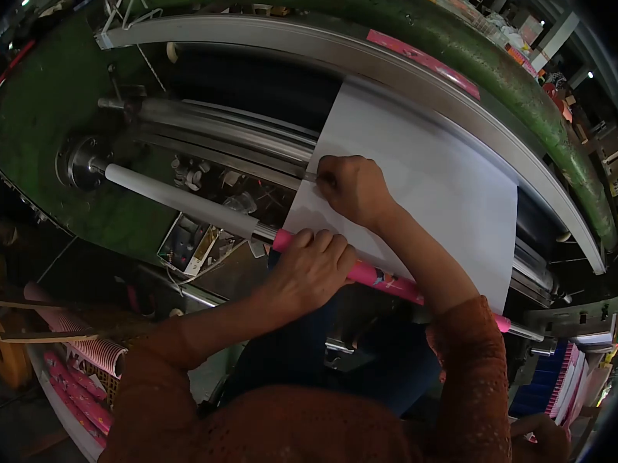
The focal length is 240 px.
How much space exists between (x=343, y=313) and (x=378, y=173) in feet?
2.402

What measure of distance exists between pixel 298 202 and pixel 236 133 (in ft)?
0.537

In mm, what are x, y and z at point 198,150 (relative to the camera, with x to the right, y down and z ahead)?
(-181, -137, 348)

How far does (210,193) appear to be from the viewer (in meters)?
0.942

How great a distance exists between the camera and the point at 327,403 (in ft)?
0.795

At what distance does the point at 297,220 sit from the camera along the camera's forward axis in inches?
13.22

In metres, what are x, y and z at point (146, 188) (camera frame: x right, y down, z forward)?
(-0.244, -0.067, 0.292)

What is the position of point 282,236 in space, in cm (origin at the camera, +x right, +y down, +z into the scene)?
(-3.2, 0.6, 29.1)

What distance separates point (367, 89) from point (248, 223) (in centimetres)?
32.1

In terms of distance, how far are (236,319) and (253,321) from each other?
0.026 meters

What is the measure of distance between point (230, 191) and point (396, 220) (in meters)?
0.846

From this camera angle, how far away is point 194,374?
96.2 cm

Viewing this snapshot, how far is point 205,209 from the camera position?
0.957 ft

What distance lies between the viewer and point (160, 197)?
0.956 feet

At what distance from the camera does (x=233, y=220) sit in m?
0.292

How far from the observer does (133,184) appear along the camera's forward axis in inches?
11.35

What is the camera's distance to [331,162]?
289 mm

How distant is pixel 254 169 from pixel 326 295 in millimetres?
214
